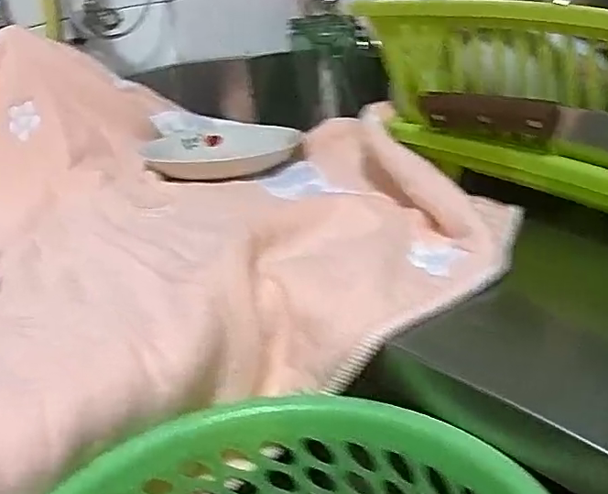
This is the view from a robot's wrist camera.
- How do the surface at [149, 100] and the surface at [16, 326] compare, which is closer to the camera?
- The surface at [16, 326]
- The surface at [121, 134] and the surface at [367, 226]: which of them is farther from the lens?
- The surface at [121, 134]
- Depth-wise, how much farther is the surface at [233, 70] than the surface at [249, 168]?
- 18.0 cm
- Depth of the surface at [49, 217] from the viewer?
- 52.6 cm
